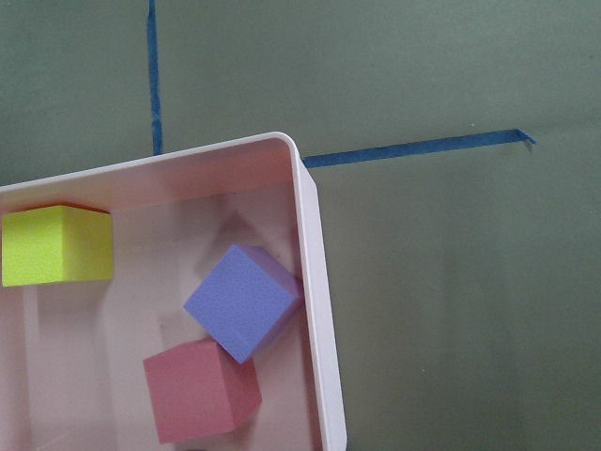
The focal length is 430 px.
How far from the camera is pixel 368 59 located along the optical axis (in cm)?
36.5

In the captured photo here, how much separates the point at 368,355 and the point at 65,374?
286mm

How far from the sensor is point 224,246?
1.248ft

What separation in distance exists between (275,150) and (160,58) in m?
0.20

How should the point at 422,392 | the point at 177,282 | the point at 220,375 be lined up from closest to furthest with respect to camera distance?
the point at 220,375
the point at 422,392
the point at 177,282

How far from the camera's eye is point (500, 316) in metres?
0.33

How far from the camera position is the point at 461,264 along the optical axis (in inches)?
13.20

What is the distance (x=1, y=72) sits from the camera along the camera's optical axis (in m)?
0.46

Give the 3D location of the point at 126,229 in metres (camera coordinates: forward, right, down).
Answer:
(0.405, -0.163, 0.005)

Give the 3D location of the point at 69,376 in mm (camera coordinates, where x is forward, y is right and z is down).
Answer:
(408, -219, 143)

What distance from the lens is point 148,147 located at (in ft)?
1.34

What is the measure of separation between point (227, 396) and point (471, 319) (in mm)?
190

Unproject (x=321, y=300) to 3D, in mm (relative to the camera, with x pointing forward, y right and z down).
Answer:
(305, 14, 53)

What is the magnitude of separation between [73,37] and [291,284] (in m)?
0.34

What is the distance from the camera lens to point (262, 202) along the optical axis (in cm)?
37.5

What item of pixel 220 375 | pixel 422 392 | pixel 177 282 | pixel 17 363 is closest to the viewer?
pixel 220 375

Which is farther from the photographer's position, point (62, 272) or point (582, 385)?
point (62, 272)

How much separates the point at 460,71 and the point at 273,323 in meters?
0.24

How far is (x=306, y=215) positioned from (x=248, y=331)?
95 millimetres

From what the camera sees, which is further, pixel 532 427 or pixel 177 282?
pixel 177 282

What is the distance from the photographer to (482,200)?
0.34 meters

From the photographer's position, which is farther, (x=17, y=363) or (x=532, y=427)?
(x=17, y=363)

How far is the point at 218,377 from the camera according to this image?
30.9cm
